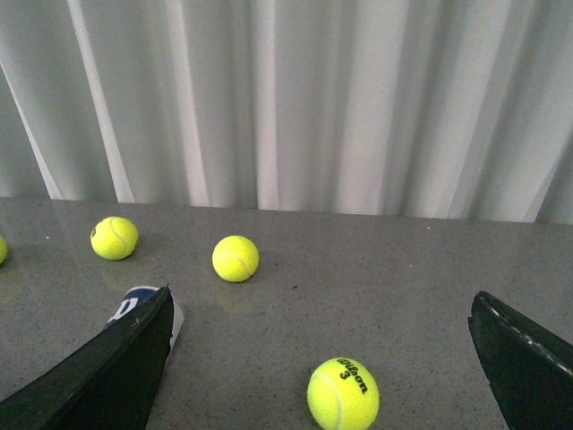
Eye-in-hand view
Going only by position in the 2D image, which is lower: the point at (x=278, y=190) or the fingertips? The fingertips
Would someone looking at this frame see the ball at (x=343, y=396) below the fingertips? Yes
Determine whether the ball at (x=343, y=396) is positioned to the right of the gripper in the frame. Yes
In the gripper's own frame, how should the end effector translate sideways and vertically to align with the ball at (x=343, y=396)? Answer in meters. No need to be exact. Right 0.04 meters, then down 0.23 meters
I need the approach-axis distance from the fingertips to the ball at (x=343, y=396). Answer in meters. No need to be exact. 0.12 meters
